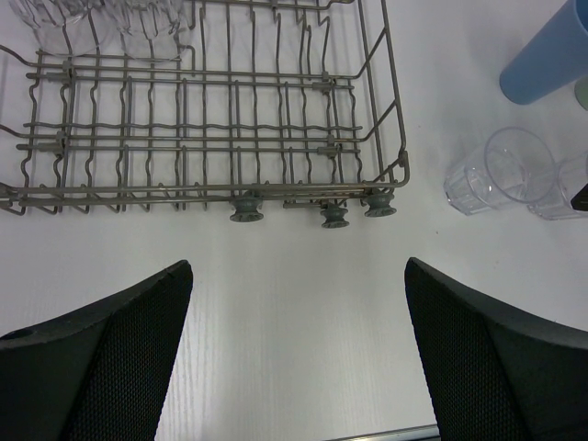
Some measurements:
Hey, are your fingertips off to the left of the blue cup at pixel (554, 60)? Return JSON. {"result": true}
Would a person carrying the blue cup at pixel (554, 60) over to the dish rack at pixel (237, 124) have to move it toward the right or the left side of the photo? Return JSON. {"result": "left"}
